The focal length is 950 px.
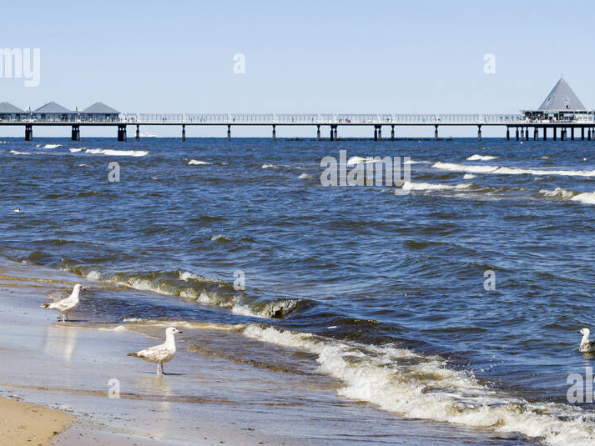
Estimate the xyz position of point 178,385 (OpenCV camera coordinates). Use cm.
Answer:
(-131, 179, 1057)

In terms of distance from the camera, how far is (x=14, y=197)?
40697 mm

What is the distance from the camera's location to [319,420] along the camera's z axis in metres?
9.18

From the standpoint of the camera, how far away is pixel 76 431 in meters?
8.05

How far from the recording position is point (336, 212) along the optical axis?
32.7 meters

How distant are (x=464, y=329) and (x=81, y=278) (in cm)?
927

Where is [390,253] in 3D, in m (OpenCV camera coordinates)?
(2.19, 0.71, 22.29)

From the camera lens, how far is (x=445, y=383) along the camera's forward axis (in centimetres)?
1060

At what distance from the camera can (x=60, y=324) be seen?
1400 centimetres

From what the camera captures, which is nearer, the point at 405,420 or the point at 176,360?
the point at 405,420

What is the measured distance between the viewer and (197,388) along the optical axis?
10479mm

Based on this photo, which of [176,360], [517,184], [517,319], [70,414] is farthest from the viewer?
[517,184]

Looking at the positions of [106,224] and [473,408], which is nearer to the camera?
[473,408]

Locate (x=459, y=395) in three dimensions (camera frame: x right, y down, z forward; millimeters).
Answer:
(1732, 1849, 10057)

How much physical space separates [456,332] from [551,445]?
526 cm

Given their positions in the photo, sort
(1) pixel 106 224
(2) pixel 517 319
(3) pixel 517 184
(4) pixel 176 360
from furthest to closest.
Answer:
(3) pixel 517 184 > (1) pixel 106 224 > (2) pixel 517 319 > (4) pixel 176 360

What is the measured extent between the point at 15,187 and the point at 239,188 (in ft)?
34.9

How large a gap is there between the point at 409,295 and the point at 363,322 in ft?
8.33

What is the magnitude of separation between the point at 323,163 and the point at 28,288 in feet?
195

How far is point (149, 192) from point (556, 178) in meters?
23.5

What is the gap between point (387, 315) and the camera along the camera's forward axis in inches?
591

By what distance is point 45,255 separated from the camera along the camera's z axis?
2290cm
